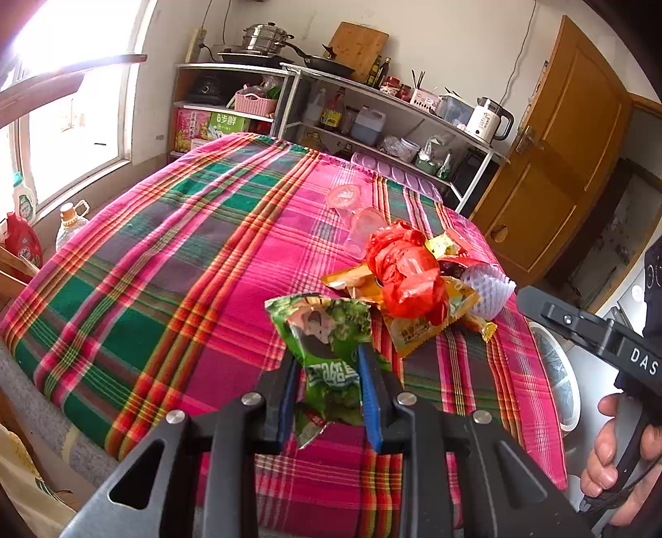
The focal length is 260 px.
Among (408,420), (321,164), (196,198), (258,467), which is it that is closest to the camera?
(408,420)

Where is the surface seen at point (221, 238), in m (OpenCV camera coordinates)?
(-0.099, -0.043, 0.223)

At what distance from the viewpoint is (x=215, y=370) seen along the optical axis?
0.457 feet

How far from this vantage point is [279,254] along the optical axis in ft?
0.768

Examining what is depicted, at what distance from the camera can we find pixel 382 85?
1.076 m

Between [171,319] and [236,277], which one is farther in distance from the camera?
[236,277]

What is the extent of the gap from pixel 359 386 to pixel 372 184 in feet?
1.420

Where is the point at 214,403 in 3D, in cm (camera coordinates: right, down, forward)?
(-6.5, 6.9, 12.5)

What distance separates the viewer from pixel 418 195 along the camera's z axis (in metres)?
0.494

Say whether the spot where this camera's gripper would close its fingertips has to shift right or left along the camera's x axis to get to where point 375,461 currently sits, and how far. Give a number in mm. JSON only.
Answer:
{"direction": "right", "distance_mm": 30}

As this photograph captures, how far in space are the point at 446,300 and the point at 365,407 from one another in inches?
4.80

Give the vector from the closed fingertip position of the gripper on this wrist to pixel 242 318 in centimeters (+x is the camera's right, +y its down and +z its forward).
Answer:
(-6.0, -1.1, 4.2)

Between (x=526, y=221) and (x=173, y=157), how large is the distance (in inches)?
87.92

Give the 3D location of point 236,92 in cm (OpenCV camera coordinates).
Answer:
(-47.1, -99.5, 98.0)

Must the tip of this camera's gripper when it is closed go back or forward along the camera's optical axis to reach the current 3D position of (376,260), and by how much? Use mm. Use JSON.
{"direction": "forward", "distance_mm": 62}

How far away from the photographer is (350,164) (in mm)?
486

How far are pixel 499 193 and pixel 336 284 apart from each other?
1395 millimetres

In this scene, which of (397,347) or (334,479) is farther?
(397,347)

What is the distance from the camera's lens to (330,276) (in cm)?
23.3

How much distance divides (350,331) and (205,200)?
232 mm

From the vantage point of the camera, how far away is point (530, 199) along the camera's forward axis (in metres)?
1.068

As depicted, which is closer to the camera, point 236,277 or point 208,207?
point 236,277

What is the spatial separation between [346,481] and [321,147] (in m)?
1.622

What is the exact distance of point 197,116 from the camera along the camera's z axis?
1.091 meters

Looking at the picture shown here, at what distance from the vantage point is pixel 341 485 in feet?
0.365

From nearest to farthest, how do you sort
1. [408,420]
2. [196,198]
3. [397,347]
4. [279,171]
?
[408,420]
[397,347]
[196,198]
[279,171]

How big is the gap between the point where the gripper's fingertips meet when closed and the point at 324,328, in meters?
0.020
